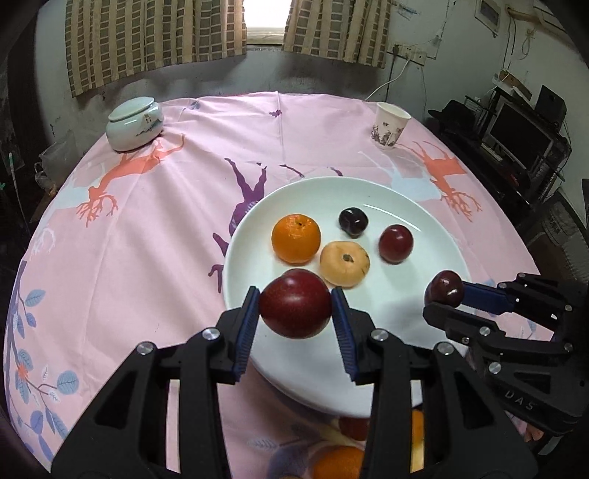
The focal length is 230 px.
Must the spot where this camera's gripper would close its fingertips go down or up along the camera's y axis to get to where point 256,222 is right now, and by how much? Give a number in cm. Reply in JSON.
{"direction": "up", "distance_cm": 4.6}

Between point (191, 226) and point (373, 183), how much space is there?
0.226 meters

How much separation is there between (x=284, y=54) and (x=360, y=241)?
982mm

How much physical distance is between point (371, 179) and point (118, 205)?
384mm

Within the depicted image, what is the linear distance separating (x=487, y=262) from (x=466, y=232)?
61mm

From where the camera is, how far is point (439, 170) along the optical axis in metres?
0.370

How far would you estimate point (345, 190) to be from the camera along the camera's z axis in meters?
0.271

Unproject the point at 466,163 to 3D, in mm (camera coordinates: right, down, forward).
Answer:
(836, -345, 829)

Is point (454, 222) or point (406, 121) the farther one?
point (406, 121)

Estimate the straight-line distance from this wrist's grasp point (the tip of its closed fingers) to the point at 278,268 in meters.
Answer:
0.086

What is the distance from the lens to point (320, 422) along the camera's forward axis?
0.130 meters

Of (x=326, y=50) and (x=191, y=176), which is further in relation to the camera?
(x=326, y=50)

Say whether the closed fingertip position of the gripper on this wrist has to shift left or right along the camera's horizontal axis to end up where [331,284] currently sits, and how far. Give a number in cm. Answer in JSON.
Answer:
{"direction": "right", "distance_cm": 3.6}

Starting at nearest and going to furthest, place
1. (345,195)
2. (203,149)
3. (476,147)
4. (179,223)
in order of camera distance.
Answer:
(179,223), (345,195), (203,149), (476,147)

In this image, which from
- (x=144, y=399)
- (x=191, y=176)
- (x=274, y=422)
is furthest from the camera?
(x=191, y=176)

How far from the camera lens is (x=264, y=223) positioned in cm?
22.5

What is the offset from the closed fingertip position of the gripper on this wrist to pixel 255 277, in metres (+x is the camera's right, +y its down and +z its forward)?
(-0.035, 0.004, 0.069)

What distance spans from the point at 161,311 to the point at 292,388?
0.137 m

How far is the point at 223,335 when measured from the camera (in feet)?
0.254

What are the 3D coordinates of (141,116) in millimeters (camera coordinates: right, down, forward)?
(-296, -227, 318)

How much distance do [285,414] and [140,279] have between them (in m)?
0.189

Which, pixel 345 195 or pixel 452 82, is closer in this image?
pixel 345 195

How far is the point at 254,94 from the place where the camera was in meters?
0.519

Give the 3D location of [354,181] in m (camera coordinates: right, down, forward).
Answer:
(0.075, -0.066, 0.273)

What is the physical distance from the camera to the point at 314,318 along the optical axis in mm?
106

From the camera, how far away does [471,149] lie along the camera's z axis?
0.800 metres

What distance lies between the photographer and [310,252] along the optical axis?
0.204m
